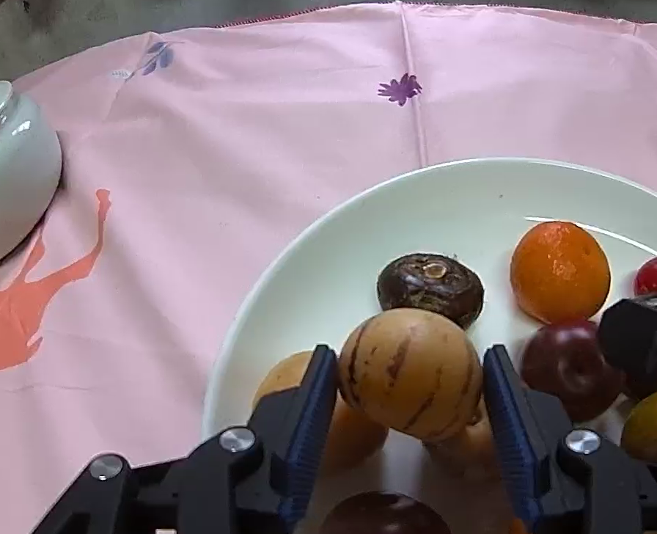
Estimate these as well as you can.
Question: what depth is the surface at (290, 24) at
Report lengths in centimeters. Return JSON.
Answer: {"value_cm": 37.0}

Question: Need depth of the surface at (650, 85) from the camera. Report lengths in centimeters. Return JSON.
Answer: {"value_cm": 27.5}

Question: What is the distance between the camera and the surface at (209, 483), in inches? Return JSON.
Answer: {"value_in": 2.7}

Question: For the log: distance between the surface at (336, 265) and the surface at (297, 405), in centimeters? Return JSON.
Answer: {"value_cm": 9.8}

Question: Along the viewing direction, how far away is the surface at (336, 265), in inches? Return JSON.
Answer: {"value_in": 7.4}

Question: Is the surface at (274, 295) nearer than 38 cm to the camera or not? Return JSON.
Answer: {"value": true}

